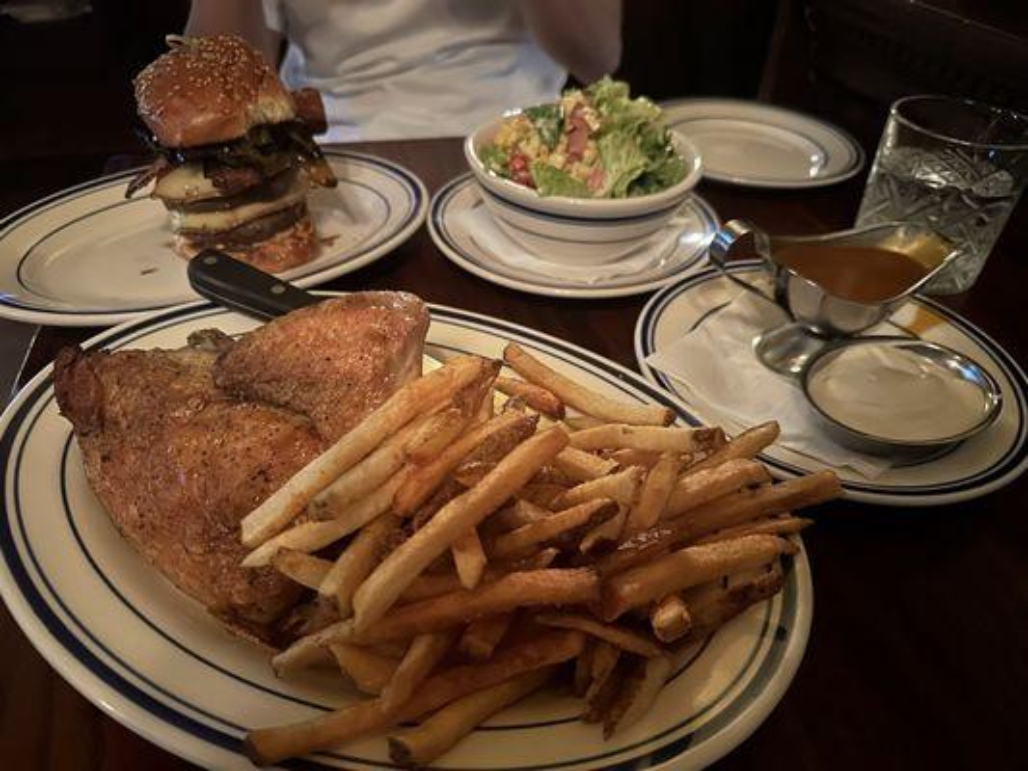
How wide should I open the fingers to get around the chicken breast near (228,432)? about 13.5cm
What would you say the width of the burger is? about 11.3cm
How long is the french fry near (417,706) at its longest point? about 10.6cm
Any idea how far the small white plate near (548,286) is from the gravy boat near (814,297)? about 13.2cm
